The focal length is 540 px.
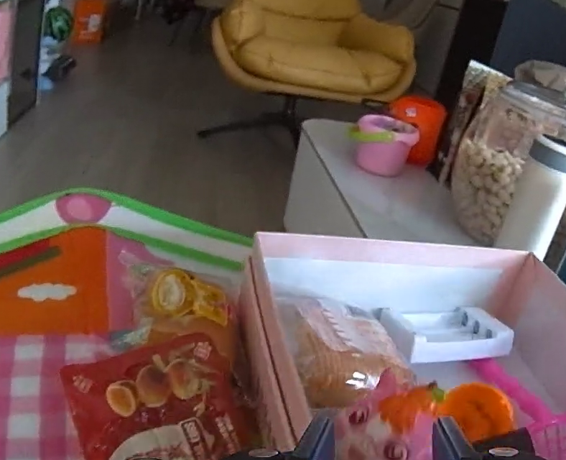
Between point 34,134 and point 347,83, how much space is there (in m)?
1.271

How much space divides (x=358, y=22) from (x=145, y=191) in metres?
1.168

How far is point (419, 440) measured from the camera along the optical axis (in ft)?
0.626

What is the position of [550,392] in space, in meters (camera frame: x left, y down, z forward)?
(-0.173, 0.105, 0.309)

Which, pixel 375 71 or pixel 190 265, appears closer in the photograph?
pixel 190 265

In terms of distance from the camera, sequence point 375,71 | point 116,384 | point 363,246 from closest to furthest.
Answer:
point 116,384 < point 363,246 < point 375,71

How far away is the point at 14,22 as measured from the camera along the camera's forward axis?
6.018ft

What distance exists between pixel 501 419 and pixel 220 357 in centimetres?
13.7

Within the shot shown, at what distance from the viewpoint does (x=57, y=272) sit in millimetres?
351

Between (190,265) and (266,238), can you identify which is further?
(190,265)

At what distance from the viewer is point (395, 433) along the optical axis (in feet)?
0.636

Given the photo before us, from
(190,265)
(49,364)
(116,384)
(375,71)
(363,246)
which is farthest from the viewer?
(375,71)

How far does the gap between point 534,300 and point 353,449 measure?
0.207 metres

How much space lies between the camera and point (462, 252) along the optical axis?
334mm

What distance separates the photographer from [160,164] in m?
1.928

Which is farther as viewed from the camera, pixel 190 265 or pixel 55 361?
pixel 190 265

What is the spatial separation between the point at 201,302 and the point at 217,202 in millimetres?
1469

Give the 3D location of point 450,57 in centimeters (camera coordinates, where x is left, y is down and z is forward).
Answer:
(-79.3, -87.4, 248.4)

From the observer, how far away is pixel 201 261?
39.2 centimetres

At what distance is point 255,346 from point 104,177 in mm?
1638

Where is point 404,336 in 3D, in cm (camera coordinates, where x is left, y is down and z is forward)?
(-7.2, 6.4, 31.2)

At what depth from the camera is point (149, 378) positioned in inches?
9.36

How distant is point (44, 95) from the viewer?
2521 millimetres
